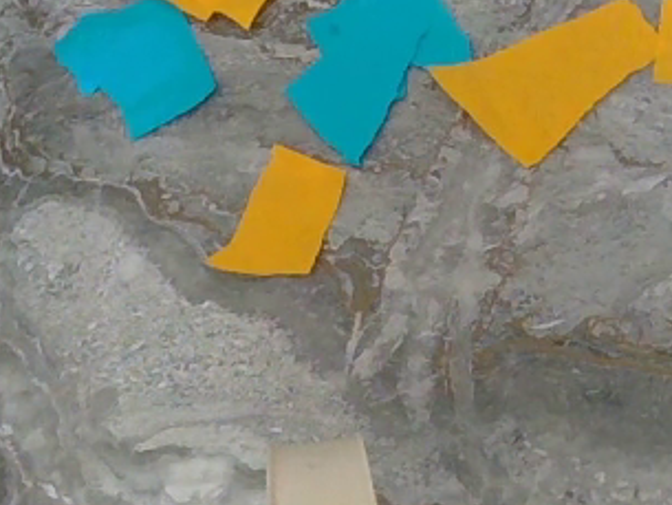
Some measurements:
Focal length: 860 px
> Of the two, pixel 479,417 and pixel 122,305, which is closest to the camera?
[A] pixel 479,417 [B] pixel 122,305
[A] pixel 479,417
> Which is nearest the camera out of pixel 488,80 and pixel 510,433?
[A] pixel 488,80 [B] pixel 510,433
[B] pixel 510,433
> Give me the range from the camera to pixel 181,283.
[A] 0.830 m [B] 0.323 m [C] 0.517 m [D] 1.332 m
[B] 0.323 m
